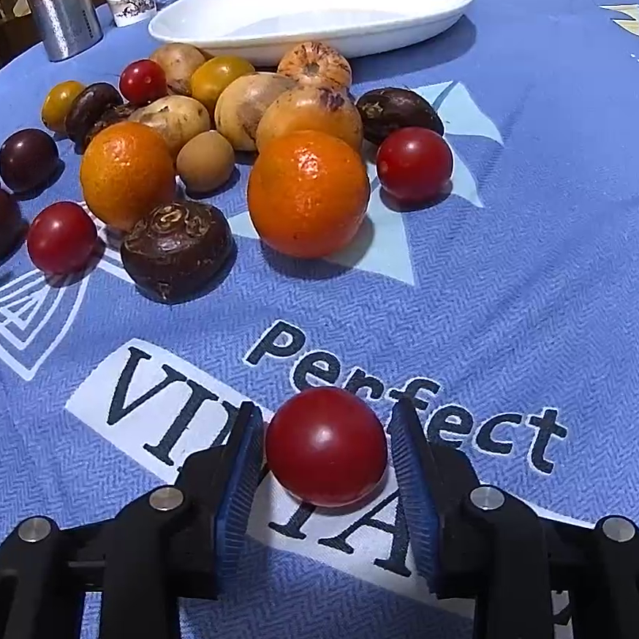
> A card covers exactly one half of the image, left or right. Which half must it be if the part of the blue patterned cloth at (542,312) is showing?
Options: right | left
left
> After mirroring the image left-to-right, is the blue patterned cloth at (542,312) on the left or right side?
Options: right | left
left
